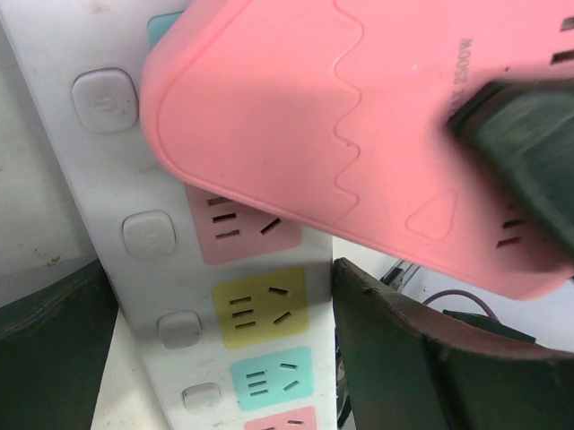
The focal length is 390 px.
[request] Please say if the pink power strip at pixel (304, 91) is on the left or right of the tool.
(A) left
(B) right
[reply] (B) right
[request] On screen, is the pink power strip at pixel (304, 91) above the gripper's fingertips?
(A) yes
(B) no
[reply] (A) yes
